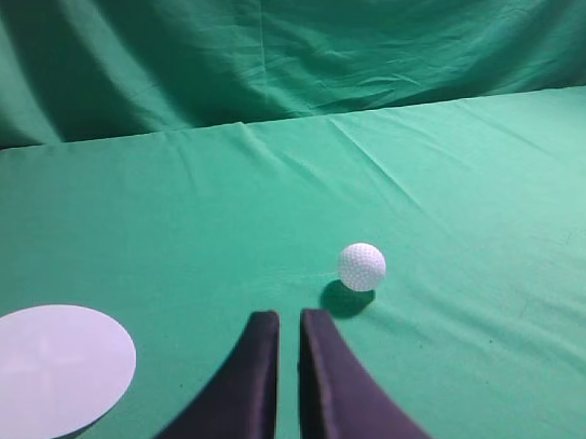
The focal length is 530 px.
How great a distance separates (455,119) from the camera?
77.9 centimetres

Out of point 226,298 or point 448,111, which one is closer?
point 226,298

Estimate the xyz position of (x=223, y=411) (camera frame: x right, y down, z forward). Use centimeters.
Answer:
(-1.0, 2.8, 7.8)

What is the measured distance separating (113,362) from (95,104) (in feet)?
1.447

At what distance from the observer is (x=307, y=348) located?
10.0 centimetres

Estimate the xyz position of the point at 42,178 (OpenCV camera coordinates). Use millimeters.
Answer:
(-285, -47, 603)

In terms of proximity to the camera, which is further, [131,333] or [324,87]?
[324,87]

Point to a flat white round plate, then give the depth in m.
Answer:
(41, 371), 0.356 m

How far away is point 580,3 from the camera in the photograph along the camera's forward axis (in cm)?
86.9

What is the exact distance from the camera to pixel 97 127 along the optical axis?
718 millimetres

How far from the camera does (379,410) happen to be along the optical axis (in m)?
0.079

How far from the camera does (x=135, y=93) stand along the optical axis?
712mm

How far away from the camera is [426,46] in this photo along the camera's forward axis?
2.714 feet

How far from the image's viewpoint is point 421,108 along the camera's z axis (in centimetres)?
81.5

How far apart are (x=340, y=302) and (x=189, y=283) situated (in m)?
0.129

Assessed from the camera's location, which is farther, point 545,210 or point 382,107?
point 382,107

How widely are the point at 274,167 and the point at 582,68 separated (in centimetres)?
63.4

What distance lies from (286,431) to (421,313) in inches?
5.95
